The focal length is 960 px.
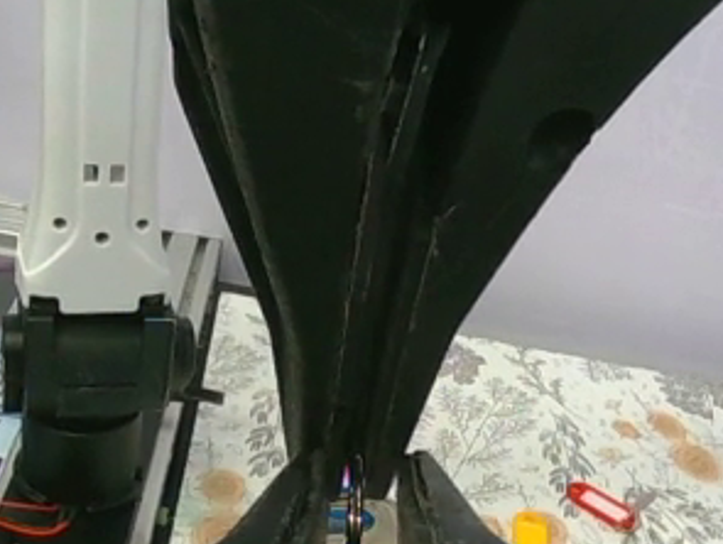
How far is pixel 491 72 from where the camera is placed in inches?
3.80

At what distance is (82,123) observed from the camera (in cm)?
39.2

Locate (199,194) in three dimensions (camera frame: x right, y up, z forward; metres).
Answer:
(-0.131, 0.062, 0.790)

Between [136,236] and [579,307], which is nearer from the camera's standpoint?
[136,236]

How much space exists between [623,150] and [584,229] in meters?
0.07

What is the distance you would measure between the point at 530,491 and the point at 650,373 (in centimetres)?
20.9

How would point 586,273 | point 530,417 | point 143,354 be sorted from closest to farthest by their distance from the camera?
point 143,354
point 530,417
point 586,273

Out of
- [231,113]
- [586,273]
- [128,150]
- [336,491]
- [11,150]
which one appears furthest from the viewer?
[586,273]

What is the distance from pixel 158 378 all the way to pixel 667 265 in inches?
19.92

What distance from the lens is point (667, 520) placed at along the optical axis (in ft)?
2.03

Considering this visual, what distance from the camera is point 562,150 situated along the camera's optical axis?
110mm

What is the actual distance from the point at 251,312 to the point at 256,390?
3.68 inches

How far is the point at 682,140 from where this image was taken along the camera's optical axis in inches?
29.73

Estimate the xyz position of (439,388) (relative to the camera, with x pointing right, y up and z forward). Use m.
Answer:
(0.057, -0.085, 0.692)

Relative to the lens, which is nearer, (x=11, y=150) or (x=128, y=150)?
(x=128, y=150)

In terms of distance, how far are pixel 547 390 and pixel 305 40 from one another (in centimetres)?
65.3

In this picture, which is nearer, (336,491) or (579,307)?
(336,491)

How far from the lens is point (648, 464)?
666 mm

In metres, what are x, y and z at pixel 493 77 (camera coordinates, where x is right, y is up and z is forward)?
(0.013, 0.019, 0.097)

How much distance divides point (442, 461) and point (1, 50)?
43.8cm

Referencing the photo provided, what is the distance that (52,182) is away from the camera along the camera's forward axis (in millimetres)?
400

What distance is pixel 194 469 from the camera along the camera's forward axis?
569mm

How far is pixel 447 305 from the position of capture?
0.418ft
